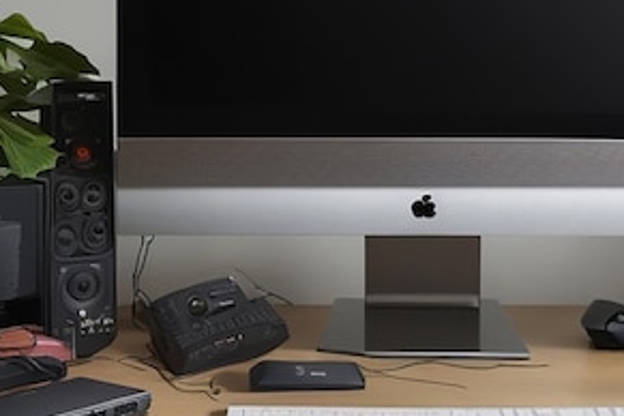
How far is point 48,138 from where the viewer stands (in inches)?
61.5

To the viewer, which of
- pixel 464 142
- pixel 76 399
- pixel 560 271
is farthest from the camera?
pixel 560 271

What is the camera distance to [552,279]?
79.0 inches

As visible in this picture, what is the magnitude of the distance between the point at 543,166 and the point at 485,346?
229 millimetres

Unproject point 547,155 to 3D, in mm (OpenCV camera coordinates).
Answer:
(285, -63, 1591)

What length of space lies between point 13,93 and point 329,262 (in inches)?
22.3

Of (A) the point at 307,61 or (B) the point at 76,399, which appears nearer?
(B) the point at 76,399

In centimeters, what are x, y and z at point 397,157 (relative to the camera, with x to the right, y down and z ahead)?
(10, -6, 159)

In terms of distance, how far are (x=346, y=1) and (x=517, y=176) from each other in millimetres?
296

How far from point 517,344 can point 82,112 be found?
0.60 m

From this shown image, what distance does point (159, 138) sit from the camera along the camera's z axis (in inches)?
62.8

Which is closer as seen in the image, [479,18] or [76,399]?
[76,399]

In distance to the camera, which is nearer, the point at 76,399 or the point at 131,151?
the point at 76,399

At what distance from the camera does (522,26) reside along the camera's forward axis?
1.59 m

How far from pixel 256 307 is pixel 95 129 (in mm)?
295

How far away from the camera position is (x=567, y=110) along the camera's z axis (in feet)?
5.24

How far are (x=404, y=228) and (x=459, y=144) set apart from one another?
0.12 metres

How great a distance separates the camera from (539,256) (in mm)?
1999

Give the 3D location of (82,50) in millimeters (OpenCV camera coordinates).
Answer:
(-337, -232, 1958)

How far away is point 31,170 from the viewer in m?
1.53

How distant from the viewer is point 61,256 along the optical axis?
1635 millimetres

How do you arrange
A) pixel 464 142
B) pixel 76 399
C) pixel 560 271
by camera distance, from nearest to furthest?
1. pixel 76 399
2. pixel 464 142
3. pixel 560 271

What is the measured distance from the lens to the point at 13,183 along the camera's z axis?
60.5 inches
